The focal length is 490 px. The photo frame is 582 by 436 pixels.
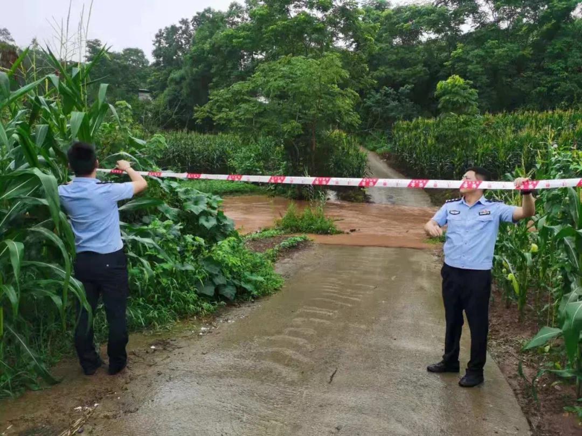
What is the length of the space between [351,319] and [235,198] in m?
12.6

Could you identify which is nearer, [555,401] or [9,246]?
[9,246]

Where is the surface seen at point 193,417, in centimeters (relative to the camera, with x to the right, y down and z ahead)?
(-57, 118, 291)

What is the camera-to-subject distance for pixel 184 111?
3741 cm

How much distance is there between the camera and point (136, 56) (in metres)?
51.4

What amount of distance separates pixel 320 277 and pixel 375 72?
89.6 ft

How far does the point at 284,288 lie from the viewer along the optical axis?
5.86m

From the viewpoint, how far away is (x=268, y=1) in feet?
69.3

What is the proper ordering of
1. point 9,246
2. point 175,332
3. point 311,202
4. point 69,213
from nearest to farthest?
1. point 9,246
2. point 69,213
3. point 175,332
4. point 311,202

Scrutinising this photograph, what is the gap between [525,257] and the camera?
14.9 feet

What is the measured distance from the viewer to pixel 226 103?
803 inches

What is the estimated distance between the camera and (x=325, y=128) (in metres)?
16.4

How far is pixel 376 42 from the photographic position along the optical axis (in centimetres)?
3195

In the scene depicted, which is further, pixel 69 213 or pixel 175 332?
pixel 175 332

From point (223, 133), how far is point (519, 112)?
15812 mm

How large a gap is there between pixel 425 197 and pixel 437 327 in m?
12.4

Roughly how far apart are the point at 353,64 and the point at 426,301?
58.9ft

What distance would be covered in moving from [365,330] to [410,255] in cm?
384

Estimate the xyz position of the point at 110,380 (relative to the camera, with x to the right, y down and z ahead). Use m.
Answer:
(-1.23, 1.11, 3.36)

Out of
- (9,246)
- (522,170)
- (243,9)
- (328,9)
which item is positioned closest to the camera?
(9,246)

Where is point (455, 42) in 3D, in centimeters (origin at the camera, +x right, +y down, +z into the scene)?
(1024, -1094, 3075)

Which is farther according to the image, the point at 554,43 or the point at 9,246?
the point at 554,43

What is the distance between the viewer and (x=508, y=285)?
521 cm
